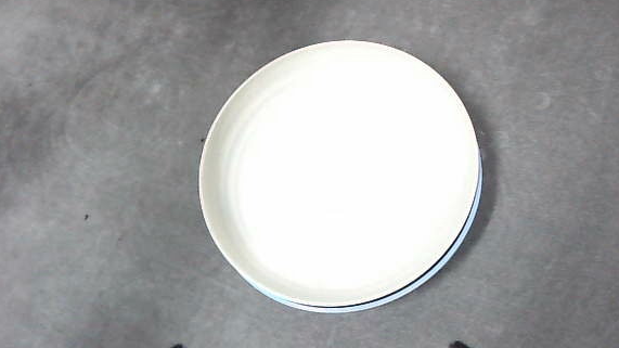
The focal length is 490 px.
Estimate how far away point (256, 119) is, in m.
0.42
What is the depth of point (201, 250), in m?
0.40
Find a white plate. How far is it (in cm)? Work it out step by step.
Location: (339, 174)
Edges: (203, 213), (477, 141)
Apparent size = sqrt((477 - 203)^2 + (213 - 141)^2) = 283 px
Real size: about 20.7 cm
Depth = focal length * real size / apparent size = 490 * 20.7 / 283 = 35.8 cm
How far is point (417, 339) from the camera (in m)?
0.34
